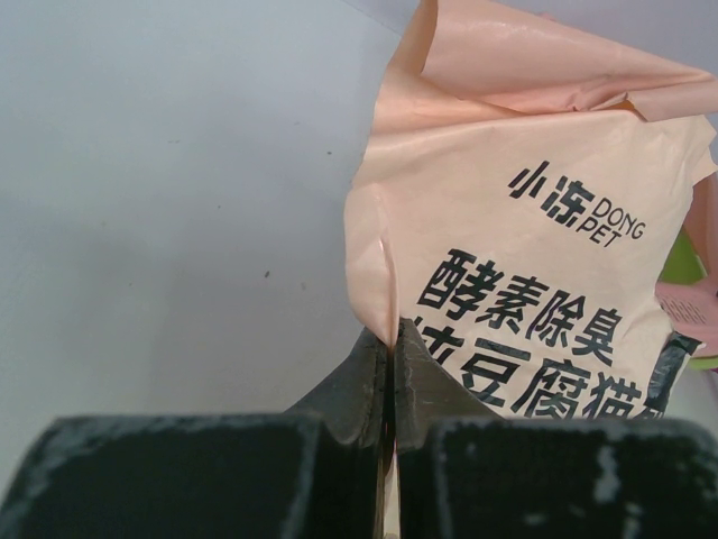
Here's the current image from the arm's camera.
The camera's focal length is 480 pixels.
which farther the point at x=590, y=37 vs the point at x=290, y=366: point at x=290, y=366
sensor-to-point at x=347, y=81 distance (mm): 521
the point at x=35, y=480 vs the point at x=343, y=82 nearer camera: point at x=35, y=480
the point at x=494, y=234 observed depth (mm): 140
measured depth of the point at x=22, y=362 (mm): 269
